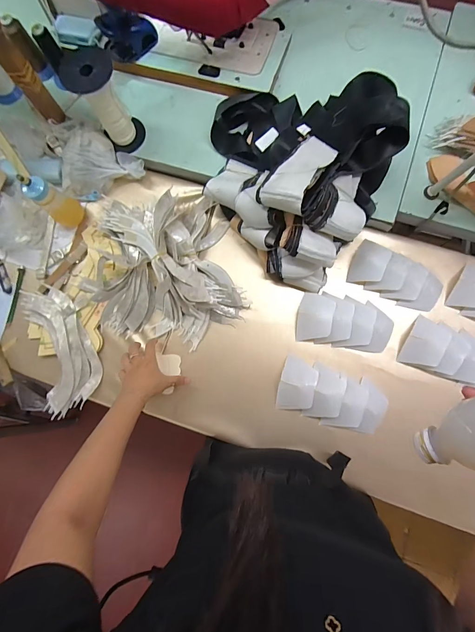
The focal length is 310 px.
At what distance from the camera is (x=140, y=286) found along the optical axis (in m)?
0.646

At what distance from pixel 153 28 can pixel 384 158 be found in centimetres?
59.9

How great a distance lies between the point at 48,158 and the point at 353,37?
0.759m

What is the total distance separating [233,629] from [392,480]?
51.8 cm

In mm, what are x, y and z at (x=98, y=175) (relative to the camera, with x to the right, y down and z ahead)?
(-308, -313, 683)

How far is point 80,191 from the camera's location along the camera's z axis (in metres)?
0.687

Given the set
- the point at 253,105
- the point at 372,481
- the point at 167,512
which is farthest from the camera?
the point at 253,105

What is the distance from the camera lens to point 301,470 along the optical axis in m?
0.436

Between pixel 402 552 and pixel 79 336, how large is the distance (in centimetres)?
141.6

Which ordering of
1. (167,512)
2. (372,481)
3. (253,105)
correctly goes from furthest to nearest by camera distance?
(253,105) → (372,481) → (167,512)

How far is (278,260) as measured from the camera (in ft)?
1.991

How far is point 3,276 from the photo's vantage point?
699mm

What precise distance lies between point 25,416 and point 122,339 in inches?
37.58

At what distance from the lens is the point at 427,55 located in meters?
0.678

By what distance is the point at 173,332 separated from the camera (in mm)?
659

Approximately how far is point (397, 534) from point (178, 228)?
1.412 m

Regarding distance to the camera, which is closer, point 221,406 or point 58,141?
point 221,406

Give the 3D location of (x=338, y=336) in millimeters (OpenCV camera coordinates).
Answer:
(200, 40, 610)

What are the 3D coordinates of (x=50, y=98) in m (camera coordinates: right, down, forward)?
(-0.390, -0.455, 0.643)

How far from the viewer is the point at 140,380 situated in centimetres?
52.7

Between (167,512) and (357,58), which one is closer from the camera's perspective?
(167,512)

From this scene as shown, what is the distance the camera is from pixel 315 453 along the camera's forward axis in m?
0.614
